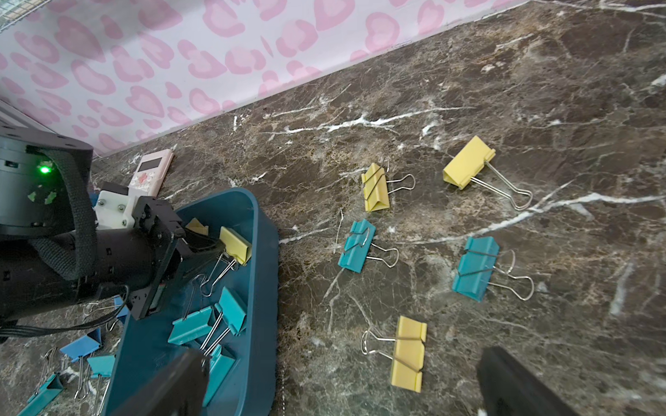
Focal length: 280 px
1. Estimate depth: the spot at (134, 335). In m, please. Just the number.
0.314
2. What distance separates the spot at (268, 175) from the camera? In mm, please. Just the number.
430
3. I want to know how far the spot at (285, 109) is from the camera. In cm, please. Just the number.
48.8
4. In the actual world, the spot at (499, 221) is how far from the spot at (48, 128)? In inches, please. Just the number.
37.0
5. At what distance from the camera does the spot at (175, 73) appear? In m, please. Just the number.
0.547
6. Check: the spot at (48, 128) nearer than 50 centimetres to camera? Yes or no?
No
